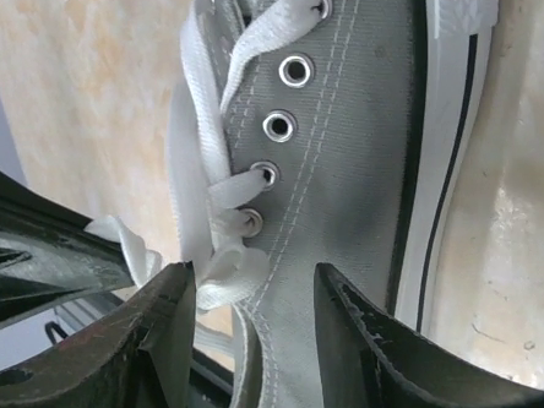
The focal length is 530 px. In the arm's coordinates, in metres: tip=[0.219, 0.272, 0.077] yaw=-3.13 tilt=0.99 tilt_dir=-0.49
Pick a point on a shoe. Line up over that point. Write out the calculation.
Shoe: at (342, 20)
Spot straight below the gripper: (306, 250)
Gap right in the picture ≈ 0.004 m
Gap up in the picture ≈ 0.067 m
Picture right, in the arm's axes = (cos(yaw), sin(yaw)) = (cos(-3.13), sin(-3.13)) = (-1.000, -0.012)
Picture up, in the arm's axes = (-sin(yaw), cos(yaw)) = (0.012, -1.000)
Move = gap right * picture right + gap up * picture up = 0.004 * (-1.000, -0.012) + 0.067 * (0.012, -1.000) = (-0.003, -0.067) m
New position = tip + move = (0.219, 0.272) + (-0.003, -0.067) = (0.216, 0.205) m
Length of the move = sqrt((-0.003)^2 + (-0.067)^2) = 0.067 m
Lined up to begin with (within 0.02 m)? 0.067 >= 0.02, so no
